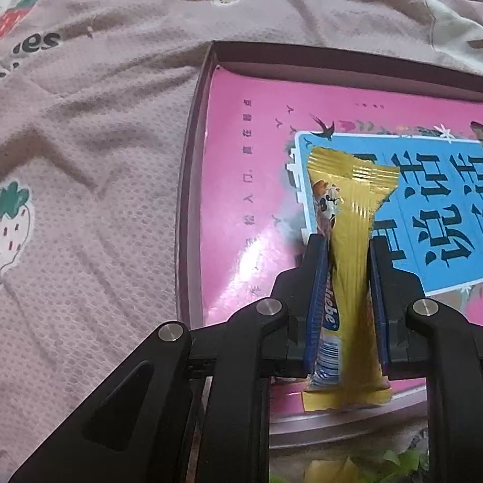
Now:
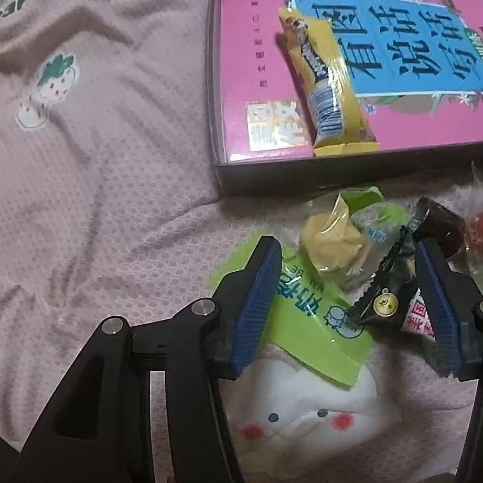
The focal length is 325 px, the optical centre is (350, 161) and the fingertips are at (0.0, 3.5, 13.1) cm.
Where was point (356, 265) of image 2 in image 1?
out of view
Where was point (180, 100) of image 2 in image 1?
[149, 306]
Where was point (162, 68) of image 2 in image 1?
[126, 250]
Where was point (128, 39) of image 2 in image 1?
[90, 181]
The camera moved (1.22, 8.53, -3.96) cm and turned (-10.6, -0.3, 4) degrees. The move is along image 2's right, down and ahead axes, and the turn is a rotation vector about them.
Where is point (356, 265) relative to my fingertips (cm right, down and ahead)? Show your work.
Match in image 1: out of view, so can't triangulate
Estimated depth ≈ 14.2 cm
Right of the camera ≈ 0.3 cm
Down from the camera ≈ 4.7 cm
Offset = (right, down, depth) - fingertips = (0.3, 4.7, 14.2) - (0.0, 3.5, 13.1) = (0.3, 1.2, 1.1) cm
Between the fingers? maybe
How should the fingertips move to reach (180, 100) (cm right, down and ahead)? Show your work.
Match in image 1: (149, 306)
Lens distortion: too large to triangulate
Estimated depth ≈ 16.8 cm
Right of the camera ≈ -9.9 cm
Down from the camera ≈ -3.5 cm
Offset = (right, down, depth) - fingertips = (-9.9, -3.5, 16.8) - (0.0, 3.5, 13.1) = (-9.9, -7.0, 3.7) cm
Between the fingers? no
